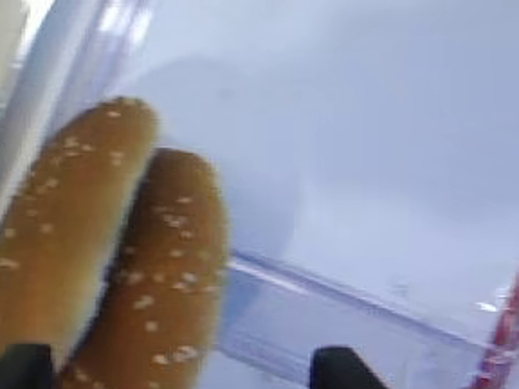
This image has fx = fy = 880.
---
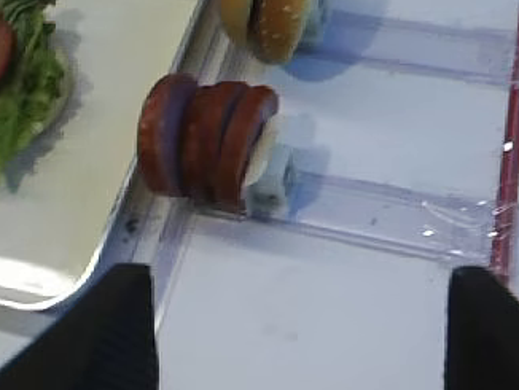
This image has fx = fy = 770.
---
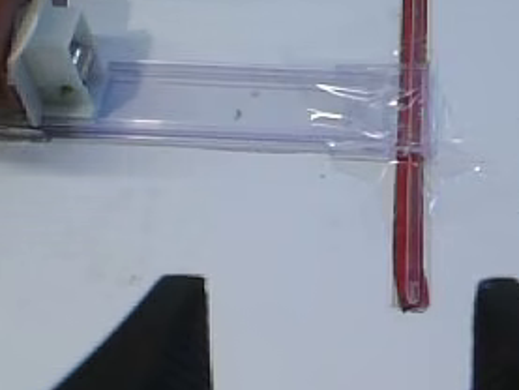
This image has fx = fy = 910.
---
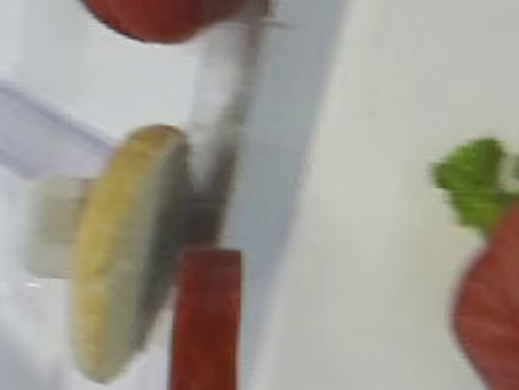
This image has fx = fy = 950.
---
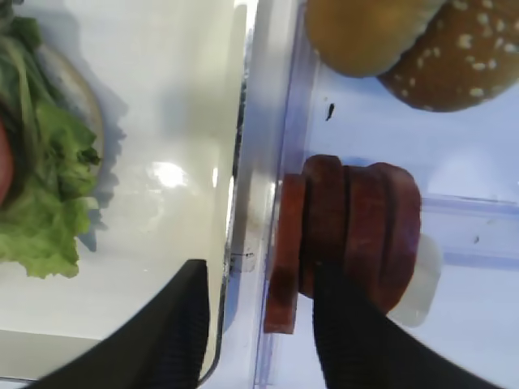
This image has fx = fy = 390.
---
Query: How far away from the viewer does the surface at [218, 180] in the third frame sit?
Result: 33.2 centimeters
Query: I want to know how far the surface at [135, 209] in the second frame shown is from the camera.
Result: 42.7 centimeters
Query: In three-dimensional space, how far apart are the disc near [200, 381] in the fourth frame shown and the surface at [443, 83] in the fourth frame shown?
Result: 19.5 centimeters
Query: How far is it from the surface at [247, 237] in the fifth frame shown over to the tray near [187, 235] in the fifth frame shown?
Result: 3.1 centimeters
